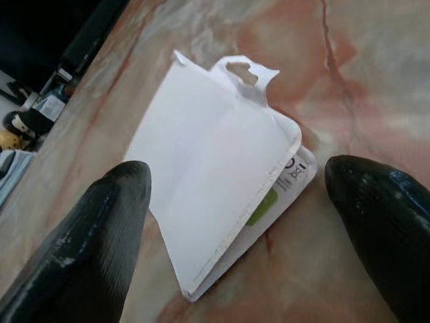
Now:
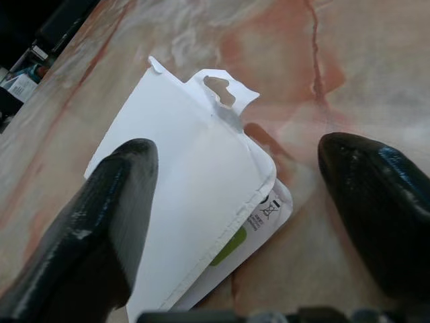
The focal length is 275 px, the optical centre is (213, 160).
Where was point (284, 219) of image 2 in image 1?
[310, 178]
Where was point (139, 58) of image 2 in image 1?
[161, 62]
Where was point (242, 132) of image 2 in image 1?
[266, 106]
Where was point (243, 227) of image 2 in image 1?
[273, 189]
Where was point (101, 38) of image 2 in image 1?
[123, 50]
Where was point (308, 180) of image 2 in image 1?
[329, 143]
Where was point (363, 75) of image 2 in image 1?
[373, 45]
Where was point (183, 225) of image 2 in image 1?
[218, 196]
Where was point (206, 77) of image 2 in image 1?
[228, 63]
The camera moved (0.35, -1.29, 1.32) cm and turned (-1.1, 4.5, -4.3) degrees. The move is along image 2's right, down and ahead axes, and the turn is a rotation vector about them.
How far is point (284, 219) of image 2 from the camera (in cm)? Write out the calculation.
Same point in image 1: (310, 178)
Lens distortion: small
Without the rotation = (310, 178) rotated by (1.1, -4.5, 4.3) degrees = (285, 179)
Disparity in y = 179 − 219 = -40 px
Pixels from centre = 179 − 160 = 19 px
Depth = (focal length × move down − pixels from centre × move ahead) ÷ disparity = (275 × (-1.29) − 19 × 1.32) ÷ (-40) = (-354.75 − 25.08) ÷ (-40) = -379.83 ÷ (-40) = 9.5 cm
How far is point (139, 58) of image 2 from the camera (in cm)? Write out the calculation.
Same point in image 1: (161, 62)
Lens distortion: small
Without the rotation = (161, 62) rotated by (1.1, -4.5, 4.3) degrees = (146, 50)
Disparity in y = 50 − 58 = -8 px, too small to triangulate
Depth ≈ 25.3 cm
